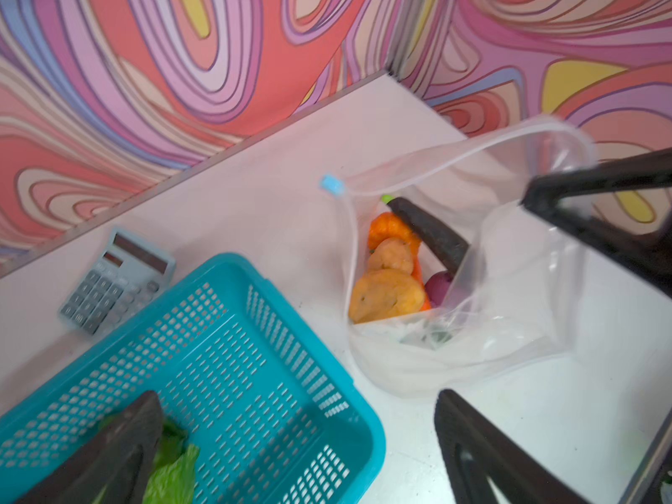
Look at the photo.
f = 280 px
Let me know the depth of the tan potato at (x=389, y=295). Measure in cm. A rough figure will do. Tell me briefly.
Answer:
The tan potato at (x=389, y=295) sits 32 cm from the camera.
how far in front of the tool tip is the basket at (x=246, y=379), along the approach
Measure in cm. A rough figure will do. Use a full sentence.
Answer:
The axial distance from the jaws to the basket at (x=246, y=379) is 20 cm.
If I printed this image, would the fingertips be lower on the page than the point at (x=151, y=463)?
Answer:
No.
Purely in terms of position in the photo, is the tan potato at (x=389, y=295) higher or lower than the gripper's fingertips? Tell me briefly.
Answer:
The tan potato at (x=389, y=295) is higher in the photo.
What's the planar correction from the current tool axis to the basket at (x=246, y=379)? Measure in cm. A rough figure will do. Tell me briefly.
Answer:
It's 7 cm to the left and 23 cm down.
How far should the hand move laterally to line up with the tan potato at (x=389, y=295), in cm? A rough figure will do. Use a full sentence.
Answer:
Lining my fingers up with the tan potato at (x=389, y=295) takes a sideways move of 11 cm to the right.
